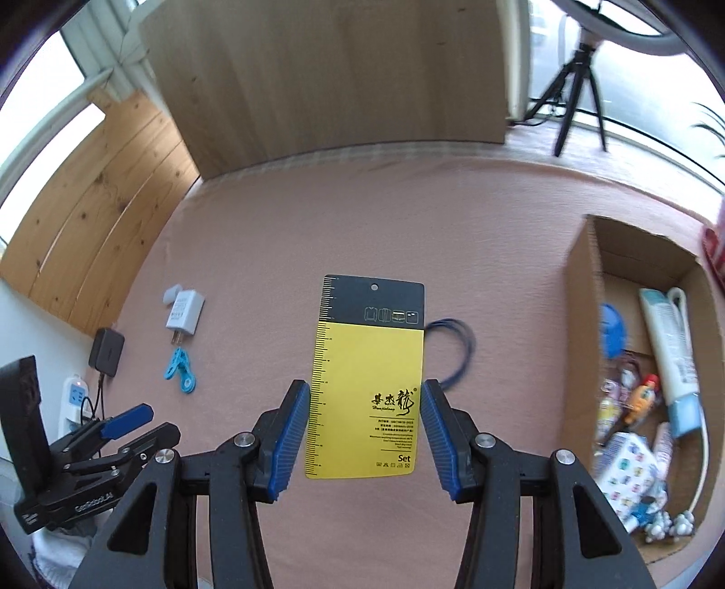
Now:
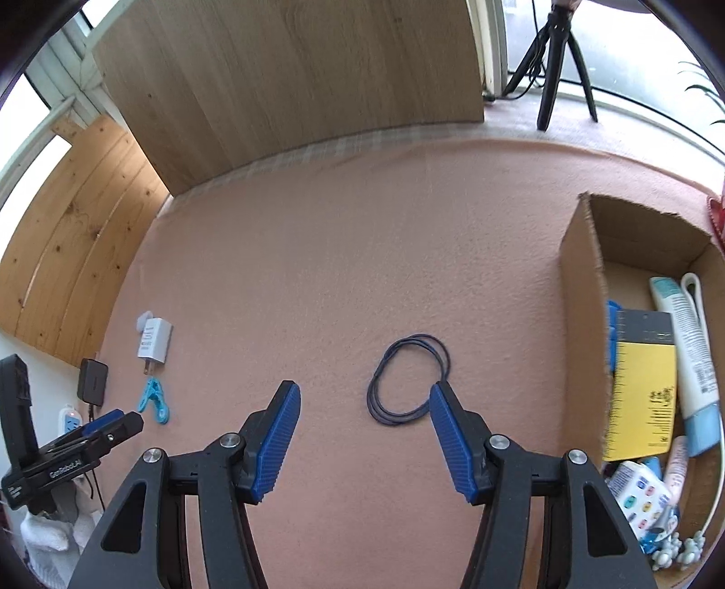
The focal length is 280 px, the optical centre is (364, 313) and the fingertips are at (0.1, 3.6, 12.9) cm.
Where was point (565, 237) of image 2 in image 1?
[571, 250]
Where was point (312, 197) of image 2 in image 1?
[350, 195]
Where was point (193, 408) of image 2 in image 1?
[220, 379]
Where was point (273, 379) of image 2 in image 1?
[305, 354]
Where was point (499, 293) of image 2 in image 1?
[515, 291]
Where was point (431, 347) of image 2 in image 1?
[458, 330]
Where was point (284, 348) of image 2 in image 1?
[316, 326]
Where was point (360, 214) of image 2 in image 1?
[396, 215]
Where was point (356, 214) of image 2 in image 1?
[392, 214]
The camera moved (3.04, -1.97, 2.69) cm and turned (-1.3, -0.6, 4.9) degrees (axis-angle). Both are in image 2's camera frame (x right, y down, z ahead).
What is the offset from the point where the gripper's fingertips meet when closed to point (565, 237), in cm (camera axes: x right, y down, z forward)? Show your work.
Match in image 1: (571, 250)
Lens distortion: too large to triangulate
Depth by eye ~ 15.6 cm
Right of the camera ~ 14.3 cm
Down from the camera ~ -5.4 cm
Offset = (right, down, depth) - fingertips = (14.3, -5.4, 15.6) - (0.1, 3.6, 12.9) = (14.2, -9.0, 2.7) cm
Would the fingertips close on that exact spot? no
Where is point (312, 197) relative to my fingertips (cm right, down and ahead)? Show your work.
Match in image 1: (350, 195)
Lens distortion: too large to triangulate
Depth by eye ~ 26.8 cm
Right of the camera ~ -5.3 cm
Down from the camera ~ -12.0 cm
Offset = (right, down, depth) - fingertips = (-5.3, -12.0, 26.8) - (0.1, 3.6, 12.9) = (-5.4, -15.6, 13.9) cm
Would the fingertips close on that exact spot? no
